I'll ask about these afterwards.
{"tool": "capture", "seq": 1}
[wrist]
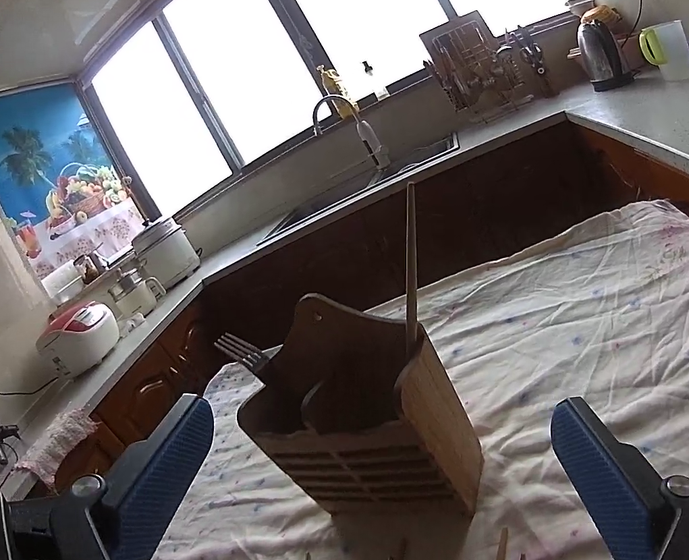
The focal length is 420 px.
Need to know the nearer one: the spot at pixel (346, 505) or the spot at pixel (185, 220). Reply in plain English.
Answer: The spot at pixel (346, 505) sits closer.
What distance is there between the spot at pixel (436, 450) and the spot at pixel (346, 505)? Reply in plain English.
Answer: About 12.4 cm, straight-line.
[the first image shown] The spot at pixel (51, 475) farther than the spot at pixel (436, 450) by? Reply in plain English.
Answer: Estimated 51.6 cm.
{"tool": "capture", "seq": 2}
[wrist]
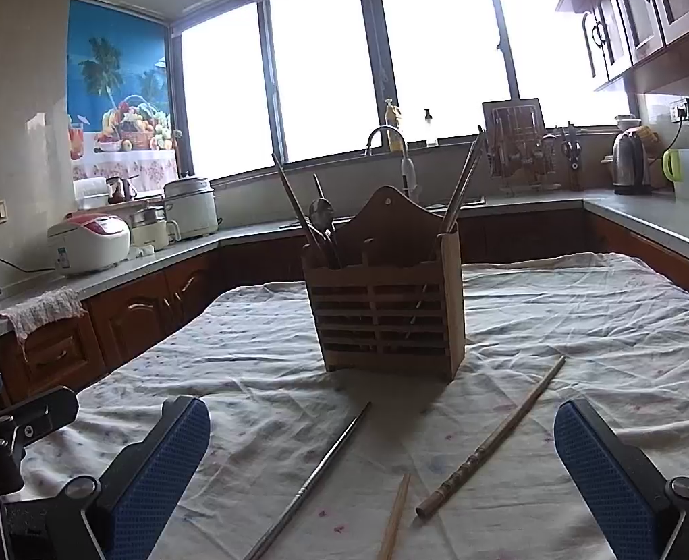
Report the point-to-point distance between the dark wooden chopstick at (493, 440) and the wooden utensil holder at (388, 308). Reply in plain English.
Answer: About 16.4 cm.
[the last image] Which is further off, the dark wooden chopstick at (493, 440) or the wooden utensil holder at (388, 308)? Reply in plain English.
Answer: My answer is the wooden utensil holder.
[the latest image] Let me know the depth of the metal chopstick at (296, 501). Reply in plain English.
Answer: I'd estimate 24.6 cm.
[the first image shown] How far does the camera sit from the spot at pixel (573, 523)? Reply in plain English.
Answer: 21.4 cm or so.
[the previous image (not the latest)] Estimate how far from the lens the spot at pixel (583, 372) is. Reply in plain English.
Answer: I'd say 32.2 cm.
